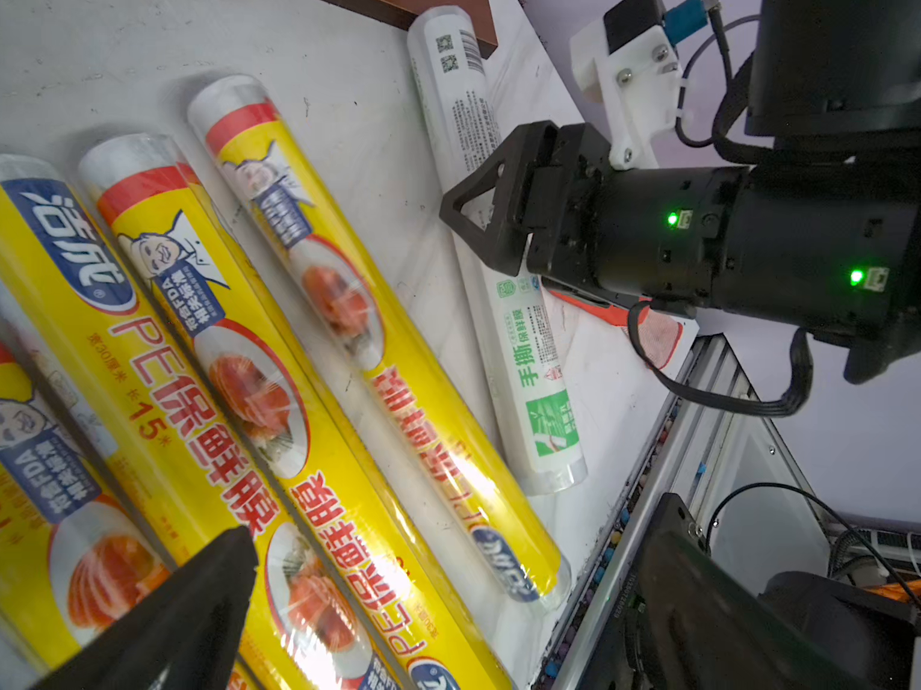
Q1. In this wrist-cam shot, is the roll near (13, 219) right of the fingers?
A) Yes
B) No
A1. B) No

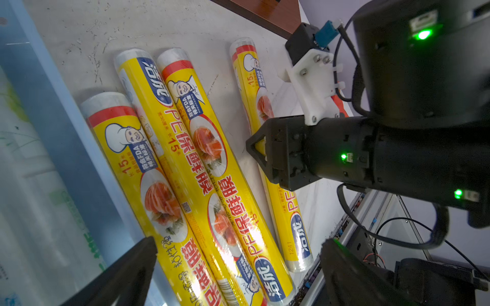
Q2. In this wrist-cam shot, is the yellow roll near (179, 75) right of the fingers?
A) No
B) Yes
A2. A) No

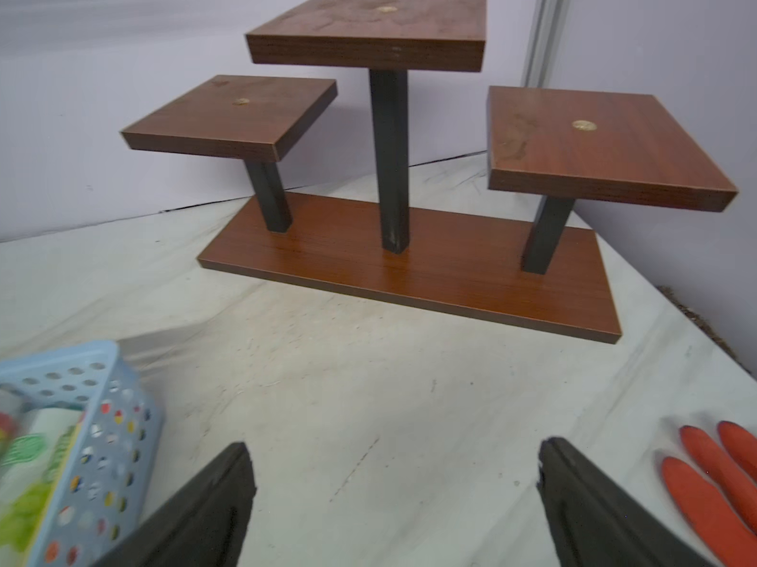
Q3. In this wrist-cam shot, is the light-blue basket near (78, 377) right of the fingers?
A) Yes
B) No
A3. B) No

